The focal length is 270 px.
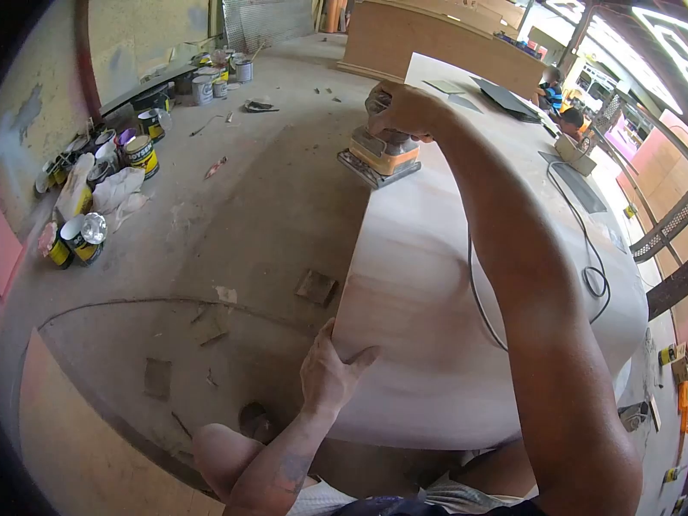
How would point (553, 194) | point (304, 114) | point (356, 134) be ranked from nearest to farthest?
point (356, 134) < point (553, 194) < point (304, 114)

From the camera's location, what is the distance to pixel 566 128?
1.290 metres

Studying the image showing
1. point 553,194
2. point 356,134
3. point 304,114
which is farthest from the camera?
point 304,114

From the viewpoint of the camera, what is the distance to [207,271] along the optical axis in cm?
88.9

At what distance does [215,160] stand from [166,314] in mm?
864

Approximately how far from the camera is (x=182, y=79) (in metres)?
1.581

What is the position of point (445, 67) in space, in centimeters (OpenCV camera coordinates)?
(45.3, -90.2, 94.0)

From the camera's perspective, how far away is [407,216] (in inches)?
14.59

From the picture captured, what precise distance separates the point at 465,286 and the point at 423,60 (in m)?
1.199

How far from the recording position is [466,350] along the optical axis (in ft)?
1.219

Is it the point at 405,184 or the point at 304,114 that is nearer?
the point at 405,184

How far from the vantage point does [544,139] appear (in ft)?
2.407

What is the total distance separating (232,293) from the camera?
2.847ft

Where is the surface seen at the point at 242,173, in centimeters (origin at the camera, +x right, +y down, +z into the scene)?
(-52.1, -42.2, 122.2)

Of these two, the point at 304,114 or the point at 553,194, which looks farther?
the point at 304,114

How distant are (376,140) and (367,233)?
145mm

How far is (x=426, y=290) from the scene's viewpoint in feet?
1.175

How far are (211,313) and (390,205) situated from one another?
0.728 meters

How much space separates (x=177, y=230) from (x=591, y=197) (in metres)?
1.598

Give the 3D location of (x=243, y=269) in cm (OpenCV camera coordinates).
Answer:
(-37.5, 4.5, 93.7)

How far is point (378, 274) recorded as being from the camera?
360 millimetres

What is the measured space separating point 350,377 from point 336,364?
0.029 m

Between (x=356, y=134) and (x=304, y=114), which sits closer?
(x=356, y=134)
